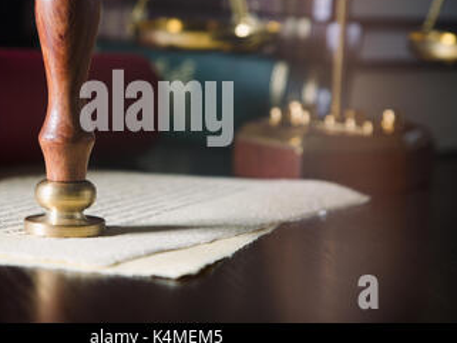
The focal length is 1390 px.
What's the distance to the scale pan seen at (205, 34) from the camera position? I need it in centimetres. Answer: 64.7
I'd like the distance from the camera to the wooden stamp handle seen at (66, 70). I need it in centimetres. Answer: 45.1
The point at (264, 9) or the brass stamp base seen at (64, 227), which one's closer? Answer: brass stamp base seen at (64, 227)
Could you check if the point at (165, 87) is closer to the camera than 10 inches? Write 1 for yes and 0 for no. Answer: 0
